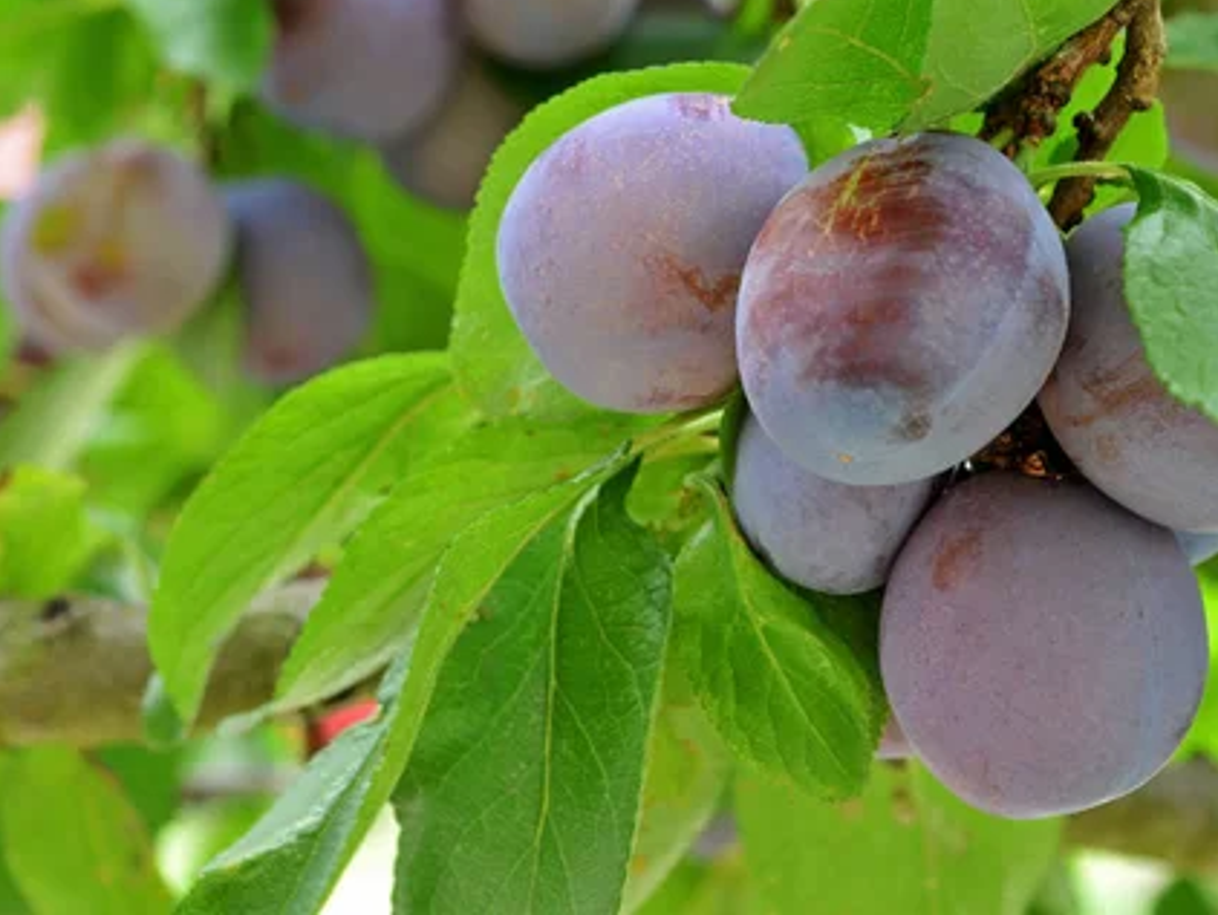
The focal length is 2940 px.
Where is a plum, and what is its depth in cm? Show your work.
Position in the image: (901, 310)
Edge pixels: (800, 463), (1000, 154)
Apparent size = √((1000 - 800)² + (463 - 154)²) = 368 px
Actual size ≈ 4.8 cm
Depth = focal length × actual size / apparent size = 2940 × 4.8 / 368 = 38.3 cm
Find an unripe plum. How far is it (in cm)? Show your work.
Position in the image: (1043, 645)
Edge pixels: (971, 480), (1106, 800)
Apparent size = √((1106 - 971)² + (800 - 480)²) = 347 px
Actual size ≈ 4.8 cm
Depth = focal length × actual size / apparent size = 2940 × 4.8 / 347 = 40.7 cm
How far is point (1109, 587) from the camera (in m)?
0.405
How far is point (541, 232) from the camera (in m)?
0.416
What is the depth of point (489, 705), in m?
0.440
